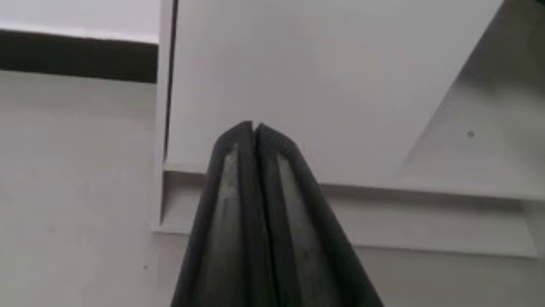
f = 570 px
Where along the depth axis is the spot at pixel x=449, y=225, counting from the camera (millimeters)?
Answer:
812 millimeters.
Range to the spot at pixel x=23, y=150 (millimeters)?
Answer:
739 millimeters.
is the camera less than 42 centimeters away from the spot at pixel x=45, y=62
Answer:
Nope.
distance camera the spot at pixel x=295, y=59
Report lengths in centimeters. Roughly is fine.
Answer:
50 centimeters.
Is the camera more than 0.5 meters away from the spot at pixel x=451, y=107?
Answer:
Yep.
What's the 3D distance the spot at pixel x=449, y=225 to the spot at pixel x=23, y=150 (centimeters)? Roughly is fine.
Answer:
60 centimeters.
